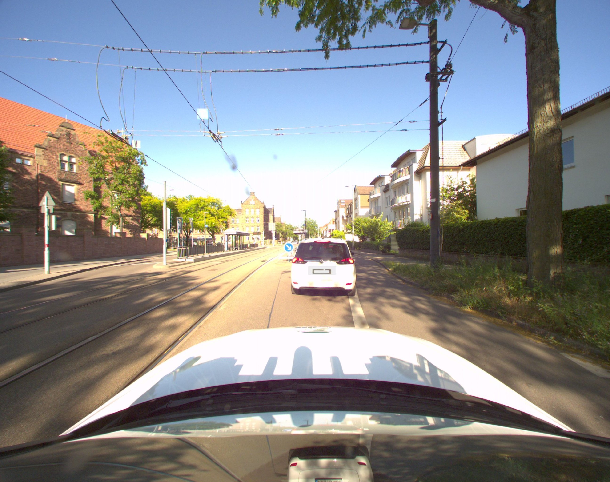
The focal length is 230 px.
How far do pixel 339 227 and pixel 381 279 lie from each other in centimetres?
6061

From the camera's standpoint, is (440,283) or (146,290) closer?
(440,283)

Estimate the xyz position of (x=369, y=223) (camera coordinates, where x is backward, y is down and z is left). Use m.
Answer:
(-28.95, -1.97, -7.61)

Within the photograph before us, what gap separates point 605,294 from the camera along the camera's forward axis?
3478mm

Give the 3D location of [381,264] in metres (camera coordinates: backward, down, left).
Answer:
(-14.71, 1.60, -4.68)

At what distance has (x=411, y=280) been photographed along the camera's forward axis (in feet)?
27.6

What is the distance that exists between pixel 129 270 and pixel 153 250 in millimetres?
21832

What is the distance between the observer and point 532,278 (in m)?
4.70

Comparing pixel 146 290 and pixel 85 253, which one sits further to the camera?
pixel 85 253

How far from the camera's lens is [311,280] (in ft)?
19.2

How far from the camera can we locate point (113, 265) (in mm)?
16648

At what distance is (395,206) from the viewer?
28162 mm

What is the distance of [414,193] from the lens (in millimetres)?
24711

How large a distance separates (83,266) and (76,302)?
12.2 m

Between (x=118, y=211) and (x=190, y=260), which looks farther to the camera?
(x=118, y=211)

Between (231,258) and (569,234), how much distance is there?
21.2 meters

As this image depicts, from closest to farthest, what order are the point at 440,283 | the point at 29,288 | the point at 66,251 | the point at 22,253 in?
1. the point at 440,283
2. the point at 29,288
3. the point at 22,253
4. the point at 66,251

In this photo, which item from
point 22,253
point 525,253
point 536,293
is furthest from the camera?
point 22,253

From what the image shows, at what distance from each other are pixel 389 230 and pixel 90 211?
42.6 m

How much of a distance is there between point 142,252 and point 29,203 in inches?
572

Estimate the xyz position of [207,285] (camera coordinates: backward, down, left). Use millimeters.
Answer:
(-8279, 1631, 3694)

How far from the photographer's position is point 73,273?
12.1 meters

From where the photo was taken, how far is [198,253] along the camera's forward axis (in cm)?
2351
